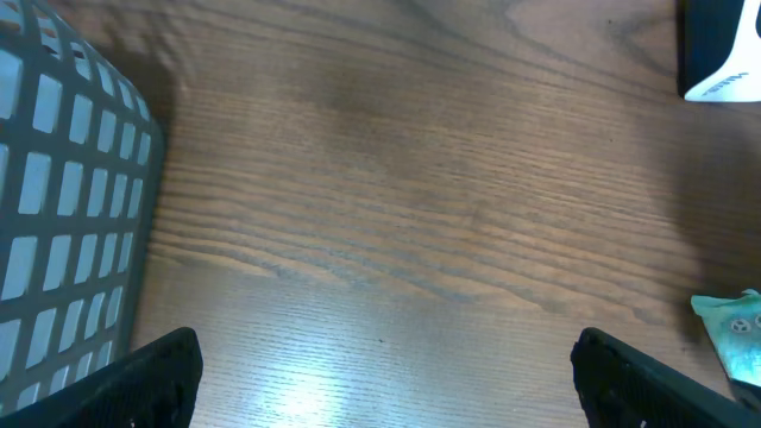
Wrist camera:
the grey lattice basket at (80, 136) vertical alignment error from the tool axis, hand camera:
24 millimeters up
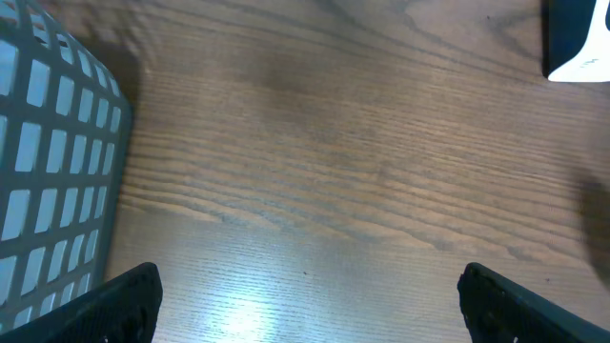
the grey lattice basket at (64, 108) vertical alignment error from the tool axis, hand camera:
25 millimeters up
